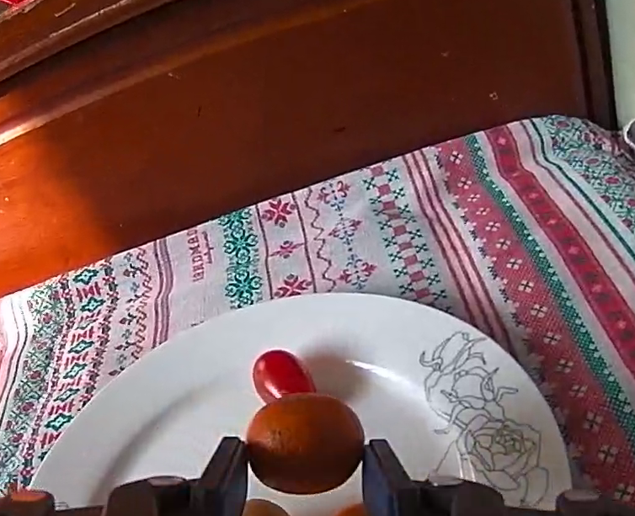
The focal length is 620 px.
Prompt: Which of point (x=258, y=451) and the tomato at (x=281, y=372) is at the front, depth-wise?
Response: Point (x=258, y=451)

Prompt: How far is the plate at (x=140, y=404) to the tomato at (x=281, y=372) (cm)?
Response: Roughly 7.1 centimeters

Prompt: What's the straight distance from point (x=566, y=178) over to point (x=258, y=451) (cm)?
Response: Roughly 22.8 centimeters

